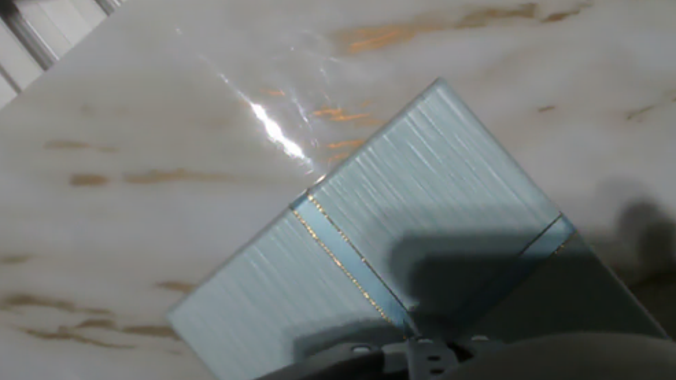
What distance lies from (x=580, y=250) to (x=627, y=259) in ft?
0.301

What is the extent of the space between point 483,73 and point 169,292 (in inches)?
7.85

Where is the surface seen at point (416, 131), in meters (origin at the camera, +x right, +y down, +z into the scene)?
(0.031, -0.024, 0.249)

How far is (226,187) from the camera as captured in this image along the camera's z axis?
323 millimetres

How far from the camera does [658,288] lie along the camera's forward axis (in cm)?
32.2

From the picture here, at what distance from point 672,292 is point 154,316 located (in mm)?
268

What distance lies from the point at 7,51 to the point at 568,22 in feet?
0.960

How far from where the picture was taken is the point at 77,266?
32.5 cm

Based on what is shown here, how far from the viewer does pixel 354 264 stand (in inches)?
9.82

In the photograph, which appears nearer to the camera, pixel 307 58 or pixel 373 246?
pixel 373 246

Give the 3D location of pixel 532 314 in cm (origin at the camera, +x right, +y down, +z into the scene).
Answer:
(7.7, 4.9, 24.8)

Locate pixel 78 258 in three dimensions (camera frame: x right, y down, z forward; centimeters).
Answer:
(-13.7, 3.6, 32.5)

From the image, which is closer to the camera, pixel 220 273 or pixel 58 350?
pixel 220 273

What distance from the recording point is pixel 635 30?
32.0 centimetres

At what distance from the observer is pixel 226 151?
1.059ft

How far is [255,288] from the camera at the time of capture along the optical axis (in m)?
0.251

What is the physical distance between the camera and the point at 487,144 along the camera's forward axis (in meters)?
0.248

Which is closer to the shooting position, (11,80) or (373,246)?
(373,246)

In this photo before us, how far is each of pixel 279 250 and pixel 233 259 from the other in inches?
0.75

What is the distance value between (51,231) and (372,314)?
183 mm

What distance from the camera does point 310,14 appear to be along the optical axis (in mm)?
321
